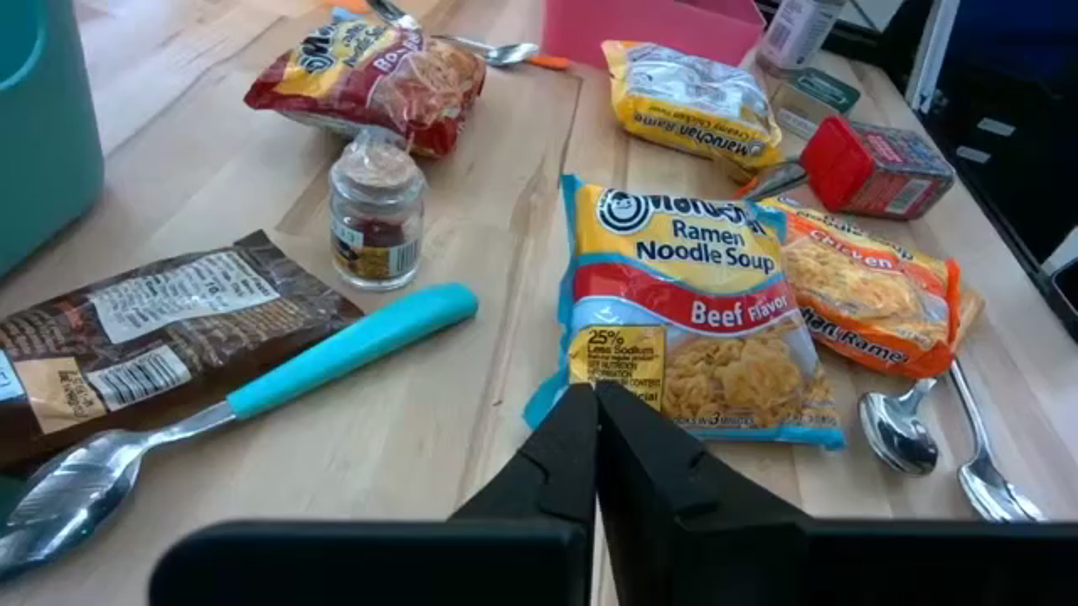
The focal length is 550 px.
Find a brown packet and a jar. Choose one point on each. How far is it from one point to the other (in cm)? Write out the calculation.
Brown packet: at (132, 350), depth ≈ 18.4 cm
Jar: at (376, 175), depth ≈ 21.8 cm
Difference across the image ≈ 10.0 cm
Depth difference = 21.8 − 18.4 = 3.4 cm
Total distance = √(difference across the image² + depth difference²) = √(10.0² + 3.4²) = 10.6 cm
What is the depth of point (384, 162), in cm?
22.3
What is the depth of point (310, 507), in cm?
18.4
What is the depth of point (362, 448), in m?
0.20
